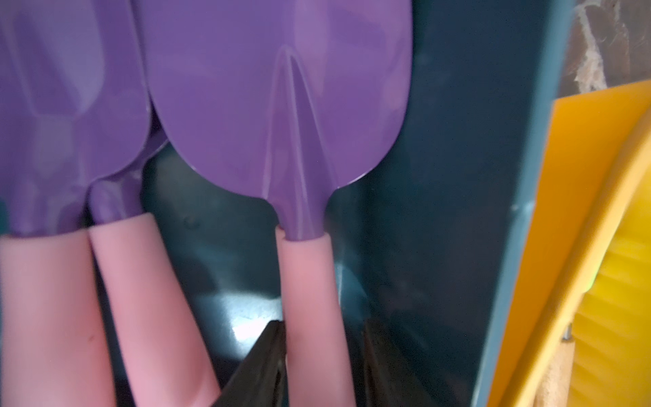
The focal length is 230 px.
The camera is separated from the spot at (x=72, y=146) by 2.5 inches.
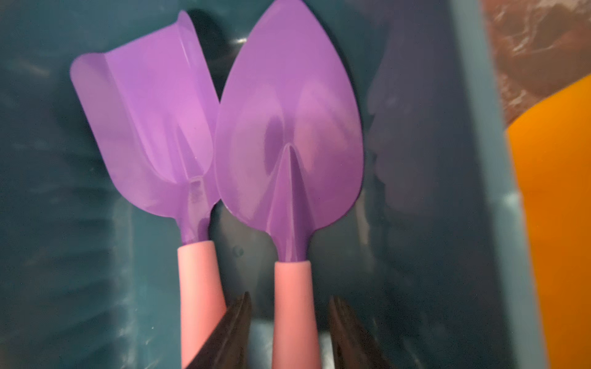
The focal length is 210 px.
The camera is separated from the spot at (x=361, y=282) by 3.9 inches.
